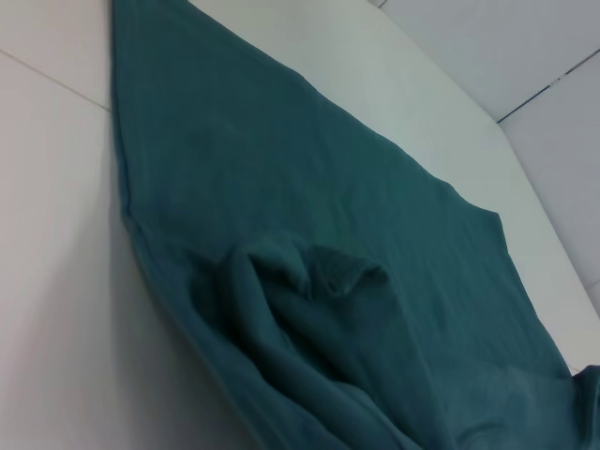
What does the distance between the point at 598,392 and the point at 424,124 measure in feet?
1.179

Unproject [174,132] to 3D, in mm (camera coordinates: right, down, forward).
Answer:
(-67, -54, 324)

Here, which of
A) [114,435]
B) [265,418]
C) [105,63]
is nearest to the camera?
[114,435]

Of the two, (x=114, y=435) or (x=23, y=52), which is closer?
(x=114, y=435)

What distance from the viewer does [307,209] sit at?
0.387 metres

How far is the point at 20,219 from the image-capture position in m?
0.223

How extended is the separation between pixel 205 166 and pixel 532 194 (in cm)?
79.5

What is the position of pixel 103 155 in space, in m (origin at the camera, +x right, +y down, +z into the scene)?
(-0.091, -0.035, 0.276)

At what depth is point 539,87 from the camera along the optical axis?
1.041 metres

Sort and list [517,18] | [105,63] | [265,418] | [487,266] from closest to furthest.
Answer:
[265,418]
[105,63]
[487,266]
[517,18]

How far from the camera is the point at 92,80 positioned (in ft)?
0.984

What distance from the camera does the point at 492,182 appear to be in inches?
32.38

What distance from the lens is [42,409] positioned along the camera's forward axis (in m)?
0.190

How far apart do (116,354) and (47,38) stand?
170 millimetres

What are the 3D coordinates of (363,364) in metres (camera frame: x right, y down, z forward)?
(0.038, 0.075, 0.316)

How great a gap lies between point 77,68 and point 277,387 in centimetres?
18.9

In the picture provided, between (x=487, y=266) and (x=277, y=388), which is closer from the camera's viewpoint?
(x=277, y=388)

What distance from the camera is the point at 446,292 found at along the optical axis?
1.576 ft

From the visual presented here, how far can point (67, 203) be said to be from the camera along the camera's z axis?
243 mm

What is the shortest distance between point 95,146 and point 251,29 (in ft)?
0.837

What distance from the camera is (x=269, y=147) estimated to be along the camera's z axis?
1.295ft

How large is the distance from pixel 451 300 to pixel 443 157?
281mm
